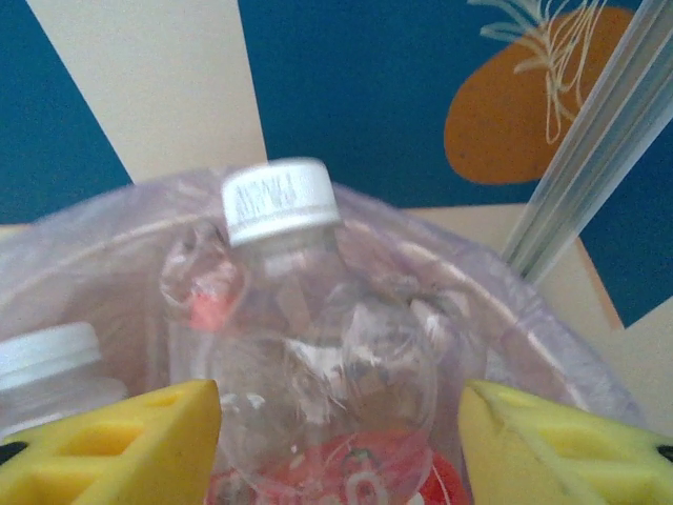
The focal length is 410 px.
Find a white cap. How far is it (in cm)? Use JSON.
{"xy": [34, 357], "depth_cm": 16.2}
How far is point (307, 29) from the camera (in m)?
0.26
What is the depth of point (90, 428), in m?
0.07
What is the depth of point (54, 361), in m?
0.16
